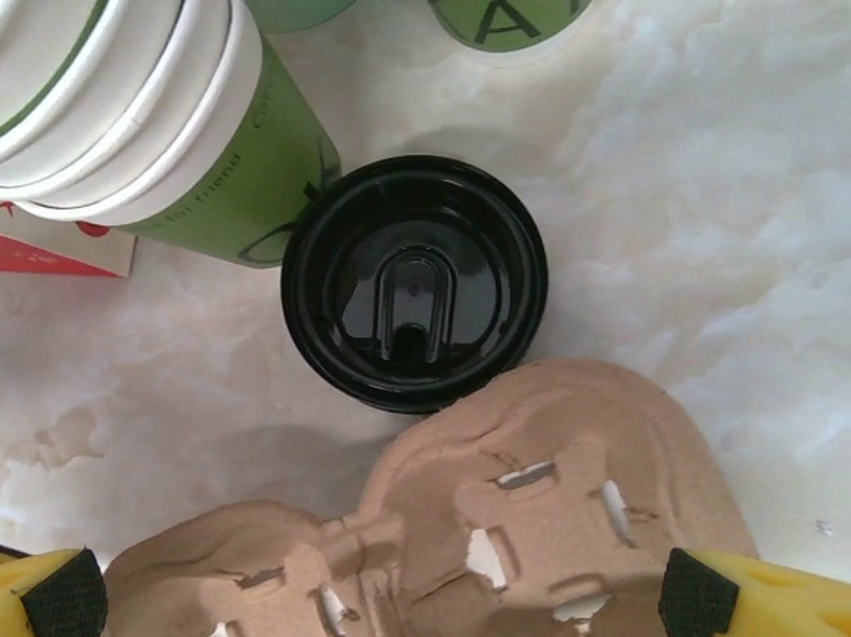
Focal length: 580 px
Prompt: Which sideways move, left or right, lines the gripper up with the round black lid located at 415,280?
Response: right

Prompt: Compared with the tray located at 499,546, is the round black lid located at 415,280 down or up in the picture?
Response: up

Prompt: If we want the gripper farther from the tray located at 499,546, do we nudge it right or left?
Response: left

Prompt: Hey, if I nudge the gripper 30 cm forward, are the fingertips going to end up past the round black lid located at 415,280?
Response: Yes.

Prompt: i'm wondering: would 11 cm forward leave the fingertips short of the tray located at 499,546?
Response: No.

